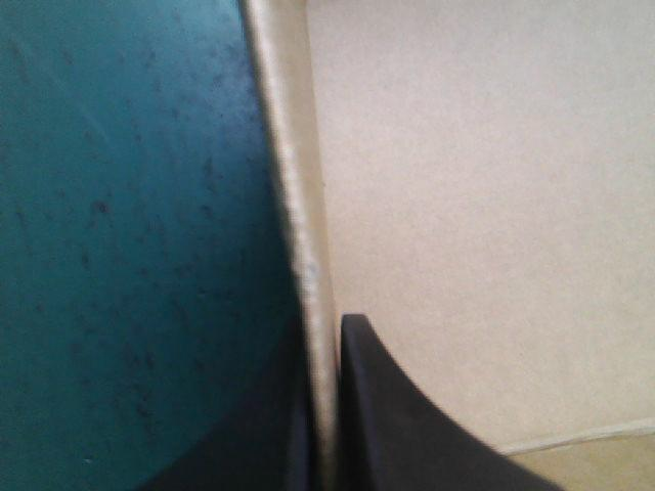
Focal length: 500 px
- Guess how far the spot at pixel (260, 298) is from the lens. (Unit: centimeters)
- Maybe 18.5 cm.
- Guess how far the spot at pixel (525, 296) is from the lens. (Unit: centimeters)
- Maybe 19.2 cm.
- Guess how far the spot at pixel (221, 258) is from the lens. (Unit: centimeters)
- Maybe 18.3 cm.
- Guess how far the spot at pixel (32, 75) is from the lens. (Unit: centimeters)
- Maybe 17.4 cm.
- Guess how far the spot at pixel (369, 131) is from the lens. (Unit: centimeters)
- Maybe 18.2 cm.
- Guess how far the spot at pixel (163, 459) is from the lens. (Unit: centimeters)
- Maybe 18.9 cm.
